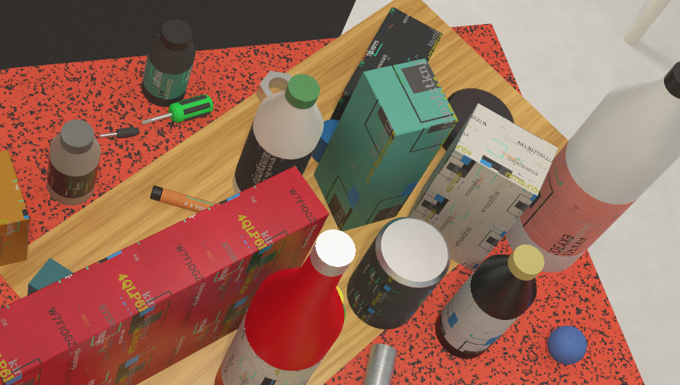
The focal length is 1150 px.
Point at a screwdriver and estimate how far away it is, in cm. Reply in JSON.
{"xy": [187, 109], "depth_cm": 119.3}
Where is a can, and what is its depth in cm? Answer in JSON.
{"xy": [398, 273], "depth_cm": 106.0}
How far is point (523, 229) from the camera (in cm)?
121.0
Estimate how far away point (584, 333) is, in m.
1.213
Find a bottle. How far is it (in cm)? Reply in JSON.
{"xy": [73, 164], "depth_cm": 106.7}
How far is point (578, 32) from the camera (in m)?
2.317
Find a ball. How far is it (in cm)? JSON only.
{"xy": [567, 345], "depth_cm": 115.7}
